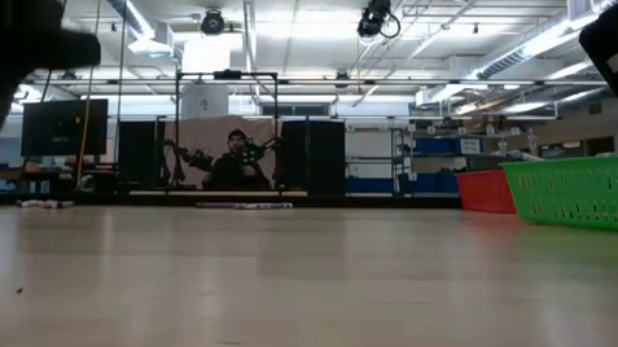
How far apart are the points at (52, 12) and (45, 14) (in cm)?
0.9
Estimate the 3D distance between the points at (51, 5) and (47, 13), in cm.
0.8
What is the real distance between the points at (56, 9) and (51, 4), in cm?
0.8
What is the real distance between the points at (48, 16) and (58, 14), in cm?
1.4
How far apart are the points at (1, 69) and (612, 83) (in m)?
0.384
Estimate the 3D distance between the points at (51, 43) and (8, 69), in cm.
4.7
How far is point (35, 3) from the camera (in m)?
0.340
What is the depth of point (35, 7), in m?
0.340
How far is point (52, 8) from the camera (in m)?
0.365
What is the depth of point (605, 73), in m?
0.246
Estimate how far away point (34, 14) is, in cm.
34.6
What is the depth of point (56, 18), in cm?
37.3
